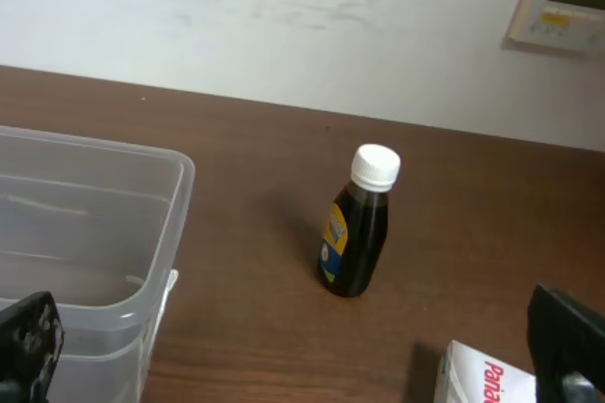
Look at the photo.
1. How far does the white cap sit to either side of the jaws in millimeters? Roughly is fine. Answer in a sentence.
My estimate is 65 millimetres right.
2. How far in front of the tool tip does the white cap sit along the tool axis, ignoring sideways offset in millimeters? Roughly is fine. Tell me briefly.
About 194 millimetres, forward only.
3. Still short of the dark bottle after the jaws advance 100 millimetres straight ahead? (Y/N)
Y
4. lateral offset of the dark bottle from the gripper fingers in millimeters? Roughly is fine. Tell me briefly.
Around 54 millimetres right.
